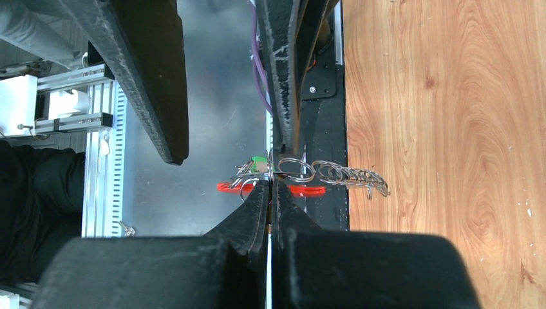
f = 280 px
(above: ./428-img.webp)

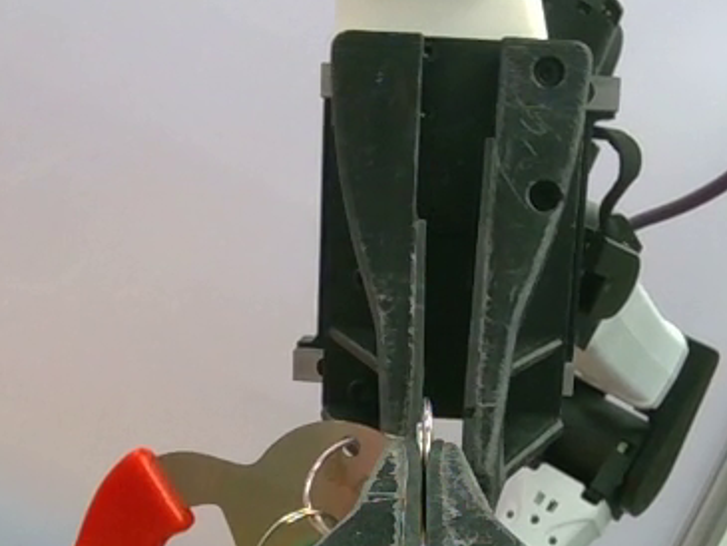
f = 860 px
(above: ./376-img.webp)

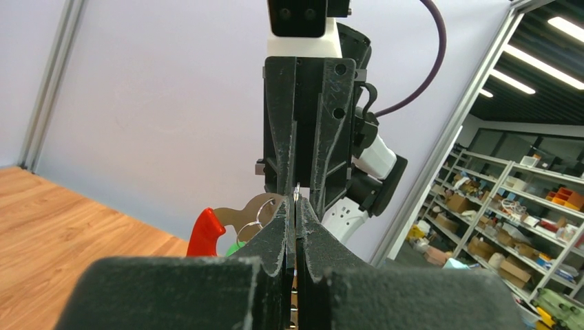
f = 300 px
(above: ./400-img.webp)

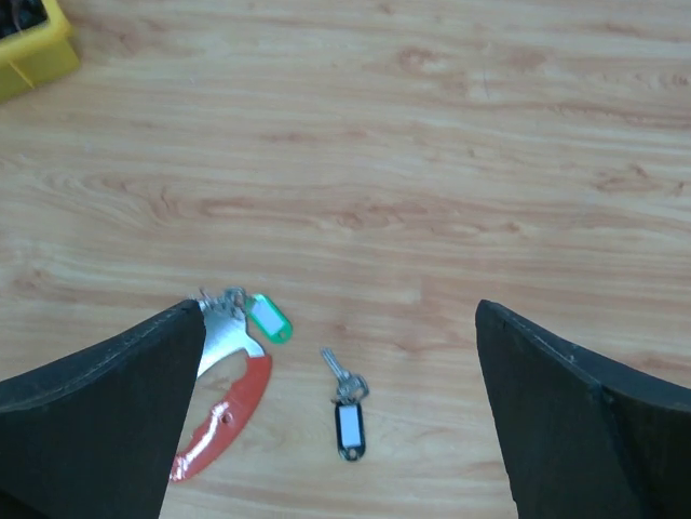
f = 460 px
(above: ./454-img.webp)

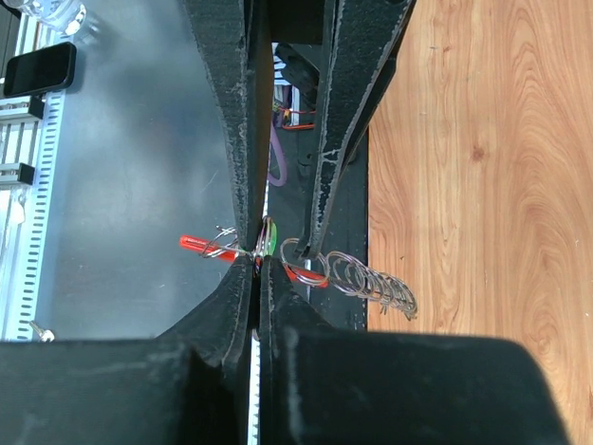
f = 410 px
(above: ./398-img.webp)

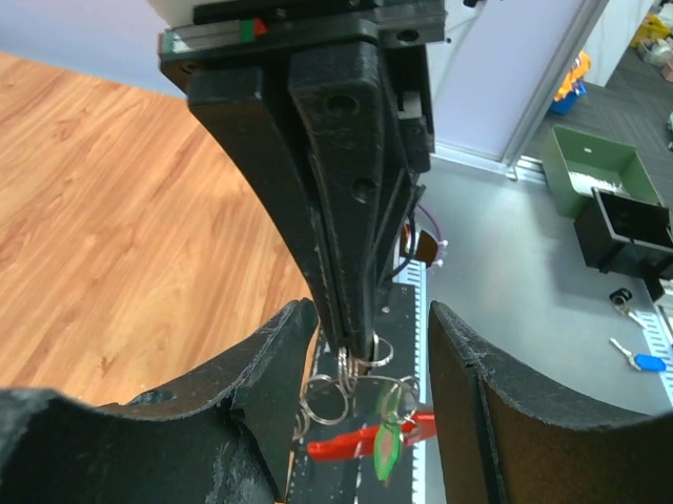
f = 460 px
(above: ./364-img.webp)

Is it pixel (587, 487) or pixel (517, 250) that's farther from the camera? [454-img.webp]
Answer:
pixel (517, 250)
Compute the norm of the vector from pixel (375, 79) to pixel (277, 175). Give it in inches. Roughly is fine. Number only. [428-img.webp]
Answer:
13
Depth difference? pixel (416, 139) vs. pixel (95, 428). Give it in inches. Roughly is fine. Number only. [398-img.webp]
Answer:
18
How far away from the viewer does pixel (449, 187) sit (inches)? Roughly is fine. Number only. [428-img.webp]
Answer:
14
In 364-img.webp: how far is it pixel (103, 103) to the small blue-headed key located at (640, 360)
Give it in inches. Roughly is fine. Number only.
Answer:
36
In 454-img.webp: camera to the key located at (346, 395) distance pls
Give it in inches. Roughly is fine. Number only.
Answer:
15
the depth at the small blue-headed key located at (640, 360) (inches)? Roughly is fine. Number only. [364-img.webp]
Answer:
23
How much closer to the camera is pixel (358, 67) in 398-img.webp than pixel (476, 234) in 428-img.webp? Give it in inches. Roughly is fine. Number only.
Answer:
10
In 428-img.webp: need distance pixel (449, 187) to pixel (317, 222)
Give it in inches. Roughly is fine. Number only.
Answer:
7
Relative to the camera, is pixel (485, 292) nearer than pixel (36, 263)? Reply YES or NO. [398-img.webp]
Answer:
YES.
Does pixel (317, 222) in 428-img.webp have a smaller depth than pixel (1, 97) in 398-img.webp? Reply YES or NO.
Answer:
YES.
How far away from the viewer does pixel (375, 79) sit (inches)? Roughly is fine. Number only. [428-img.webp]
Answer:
16
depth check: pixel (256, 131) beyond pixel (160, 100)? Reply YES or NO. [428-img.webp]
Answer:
YES.
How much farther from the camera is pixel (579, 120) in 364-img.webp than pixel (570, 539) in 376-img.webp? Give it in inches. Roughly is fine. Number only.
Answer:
98
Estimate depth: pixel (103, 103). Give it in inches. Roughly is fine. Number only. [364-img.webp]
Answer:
30
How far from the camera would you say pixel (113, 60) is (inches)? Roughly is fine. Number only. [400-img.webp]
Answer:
31
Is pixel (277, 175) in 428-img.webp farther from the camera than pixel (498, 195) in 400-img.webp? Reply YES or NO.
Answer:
NO.
